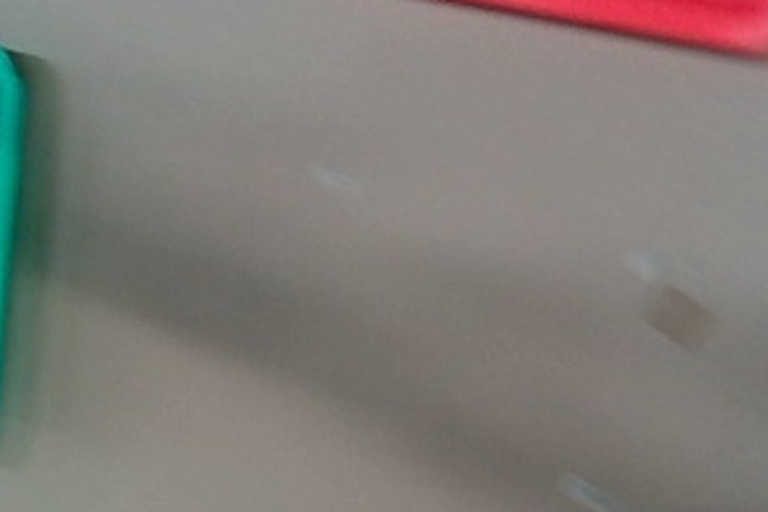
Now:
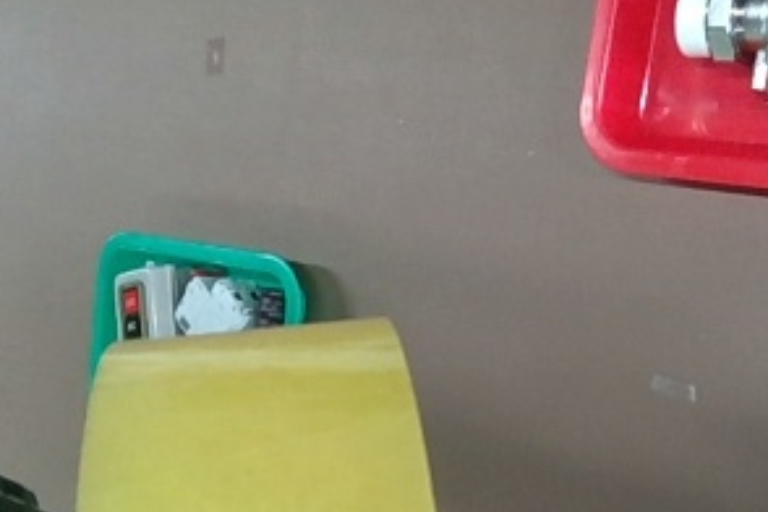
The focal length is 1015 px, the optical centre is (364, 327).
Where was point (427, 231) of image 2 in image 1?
[133, 22]
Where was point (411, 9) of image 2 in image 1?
out of view
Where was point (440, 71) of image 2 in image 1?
out of view
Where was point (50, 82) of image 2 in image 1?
out of view
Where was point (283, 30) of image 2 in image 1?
out of view
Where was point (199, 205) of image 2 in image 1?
out of view
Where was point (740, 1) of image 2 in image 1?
out of view
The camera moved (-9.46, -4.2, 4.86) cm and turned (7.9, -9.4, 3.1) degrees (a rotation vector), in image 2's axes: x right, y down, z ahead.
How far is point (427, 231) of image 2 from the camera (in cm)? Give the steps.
Match in image 1: (133, 22)
Lens distortion: small
With the camera's turn undone = (133, 22) rotated by (-7.9, 9.4, -3.1) degrees = (296, 183)
Shift in x = 296 - 427 = -131 px
Pixels from centre = 296 - 364 = -68 px
Depth = (focal length * move right - pixels from centre * move ahead) / shift = (1015 * (-9.46) - (-68) * 4.86) / (-131) = (-9601.9 - (-330.48)) / (-131) = -9271.42 / (-131) = 70.8 cm
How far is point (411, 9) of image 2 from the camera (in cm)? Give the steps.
Match in image 1: out of view, so can't triangulate
Estimated depth: about 70.8 cm
